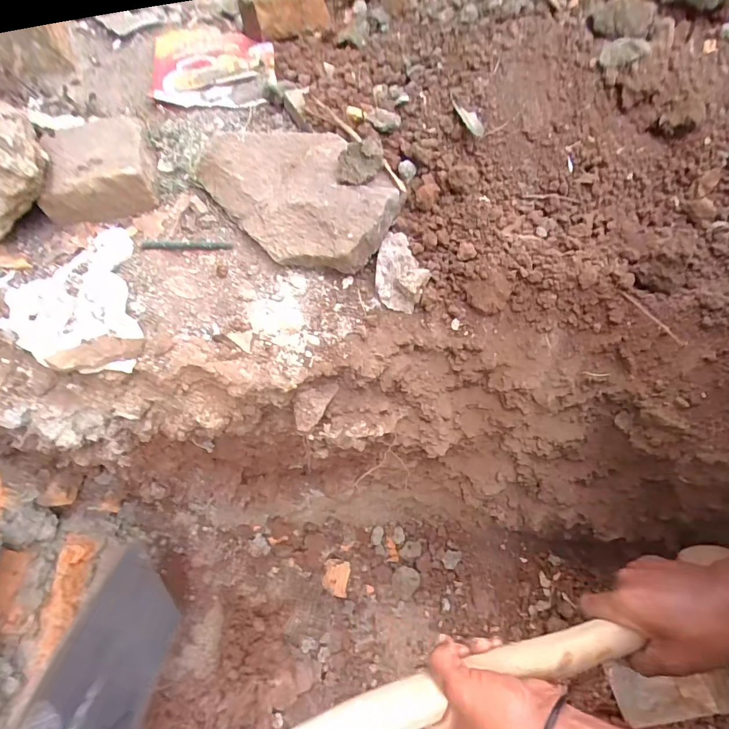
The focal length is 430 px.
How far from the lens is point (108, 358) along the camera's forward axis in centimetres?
36.5

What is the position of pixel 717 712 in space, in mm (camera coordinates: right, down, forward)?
(385, 379, 472)

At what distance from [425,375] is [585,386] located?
16.2 centimetres

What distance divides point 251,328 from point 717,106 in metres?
0.516

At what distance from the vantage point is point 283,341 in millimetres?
413

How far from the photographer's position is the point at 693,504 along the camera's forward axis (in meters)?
0.446

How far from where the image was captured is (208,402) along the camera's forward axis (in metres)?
0.405

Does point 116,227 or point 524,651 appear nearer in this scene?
point 524,651

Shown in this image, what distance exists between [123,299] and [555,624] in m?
0.639

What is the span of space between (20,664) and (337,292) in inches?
21.95

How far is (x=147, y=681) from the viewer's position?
50.5 cm

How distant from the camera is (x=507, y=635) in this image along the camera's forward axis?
0.581 metres

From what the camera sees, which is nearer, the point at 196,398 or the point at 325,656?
the point at 196,398

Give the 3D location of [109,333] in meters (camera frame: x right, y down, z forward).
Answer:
(-0.232, -0.028, 0.394)

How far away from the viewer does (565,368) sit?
439 millimetres

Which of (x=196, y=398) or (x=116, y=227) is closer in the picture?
(x=196, y=398)

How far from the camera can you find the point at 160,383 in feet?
1.237

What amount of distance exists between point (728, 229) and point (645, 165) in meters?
0.101

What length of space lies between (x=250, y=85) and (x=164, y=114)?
12.1 centimetres

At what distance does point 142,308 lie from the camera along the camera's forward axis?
410mm

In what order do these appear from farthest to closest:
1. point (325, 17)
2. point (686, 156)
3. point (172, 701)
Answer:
point (325, 17) → point (172, 701) → point (686, 156)

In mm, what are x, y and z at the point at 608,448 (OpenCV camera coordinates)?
(272, 94, 483)

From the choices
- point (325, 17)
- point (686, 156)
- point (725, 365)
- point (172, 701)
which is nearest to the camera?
point (725, 365)
